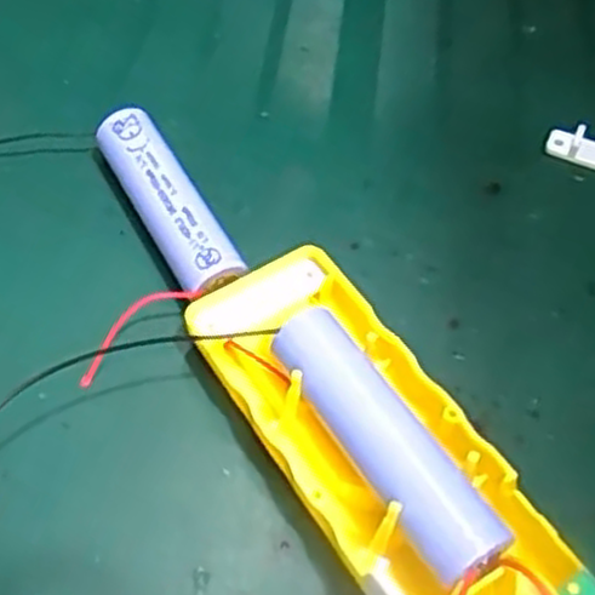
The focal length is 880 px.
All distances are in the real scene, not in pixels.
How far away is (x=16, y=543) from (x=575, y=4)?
260 mm

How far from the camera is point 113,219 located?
0.26 meters

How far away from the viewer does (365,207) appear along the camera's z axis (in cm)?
27.3

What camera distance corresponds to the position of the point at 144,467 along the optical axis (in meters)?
0.23

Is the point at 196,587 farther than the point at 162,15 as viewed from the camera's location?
No

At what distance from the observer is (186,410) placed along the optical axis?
23.3cm

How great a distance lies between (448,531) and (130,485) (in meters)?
0.08

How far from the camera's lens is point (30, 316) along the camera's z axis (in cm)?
24.4

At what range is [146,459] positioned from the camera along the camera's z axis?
0.743 ft

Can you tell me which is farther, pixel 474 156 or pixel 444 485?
pixel 474 156

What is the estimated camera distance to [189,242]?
239 mm

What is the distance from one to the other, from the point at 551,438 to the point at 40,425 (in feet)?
0.43

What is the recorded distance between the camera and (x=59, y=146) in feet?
0.89

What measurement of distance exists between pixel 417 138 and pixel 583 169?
0.05 m

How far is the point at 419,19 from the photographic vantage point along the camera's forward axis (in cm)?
31.8

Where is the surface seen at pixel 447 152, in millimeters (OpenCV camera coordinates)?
(47, -47, 287)

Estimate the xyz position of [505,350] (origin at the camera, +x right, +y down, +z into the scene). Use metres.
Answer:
(0.055, 0.013, 0.251)

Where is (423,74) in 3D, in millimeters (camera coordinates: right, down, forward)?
(43, -77, 306)

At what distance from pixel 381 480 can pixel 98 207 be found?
11.8cm

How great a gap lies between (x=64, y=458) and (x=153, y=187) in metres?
0.08

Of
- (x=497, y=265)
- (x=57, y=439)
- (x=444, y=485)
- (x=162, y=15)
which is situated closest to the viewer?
(x=444, y=485)

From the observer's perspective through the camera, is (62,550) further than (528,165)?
No

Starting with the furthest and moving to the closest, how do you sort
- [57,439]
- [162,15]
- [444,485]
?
[162,15], [57,439], [444,485]
